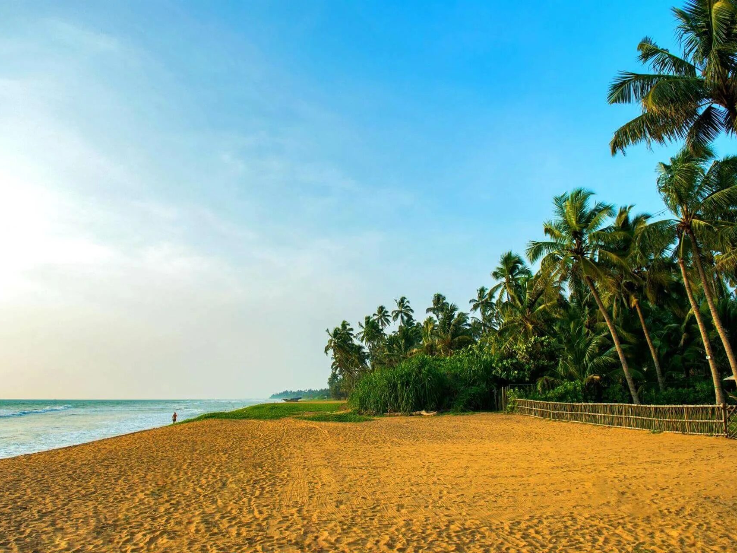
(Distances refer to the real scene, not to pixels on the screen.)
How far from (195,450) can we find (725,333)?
1821 centimetres

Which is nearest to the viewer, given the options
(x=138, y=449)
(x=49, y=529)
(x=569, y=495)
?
(x=49, y=529)

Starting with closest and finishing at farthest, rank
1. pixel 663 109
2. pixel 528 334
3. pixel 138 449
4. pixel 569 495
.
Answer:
pixel 569 495 < pixel 663 109 < pixel 138 449 < pixel 528 334

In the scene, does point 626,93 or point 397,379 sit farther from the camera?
point 397,379

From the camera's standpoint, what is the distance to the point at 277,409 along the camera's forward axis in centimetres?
4222

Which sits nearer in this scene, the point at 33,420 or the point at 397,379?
the point at 397,379

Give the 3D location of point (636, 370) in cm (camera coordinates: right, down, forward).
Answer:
(1473, 520, 2637)

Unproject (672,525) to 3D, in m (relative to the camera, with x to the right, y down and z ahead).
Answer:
(4.12, 3.38, 6.51)

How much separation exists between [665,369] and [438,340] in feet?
79.0

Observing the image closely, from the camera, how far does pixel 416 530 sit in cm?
641

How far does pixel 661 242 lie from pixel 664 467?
10.2 meters

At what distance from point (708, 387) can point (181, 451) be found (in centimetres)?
2497

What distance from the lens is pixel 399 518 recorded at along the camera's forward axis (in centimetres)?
698

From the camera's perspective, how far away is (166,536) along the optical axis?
6.34 metres

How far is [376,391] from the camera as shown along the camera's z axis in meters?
30.7

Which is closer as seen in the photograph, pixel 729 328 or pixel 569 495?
pixel 569 495

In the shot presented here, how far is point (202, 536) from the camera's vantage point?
20.7ft

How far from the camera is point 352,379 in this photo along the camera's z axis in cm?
5550

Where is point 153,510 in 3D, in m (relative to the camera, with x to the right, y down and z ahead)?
(-3.56, 3.87, 7.68)

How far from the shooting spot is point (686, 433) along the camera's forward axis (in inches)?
593

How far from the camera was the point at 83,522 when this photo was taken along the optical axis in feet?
23.1

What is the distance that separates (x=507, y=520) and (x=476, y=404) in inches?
917

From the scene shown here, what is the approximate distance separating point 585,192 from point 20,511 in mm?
22762
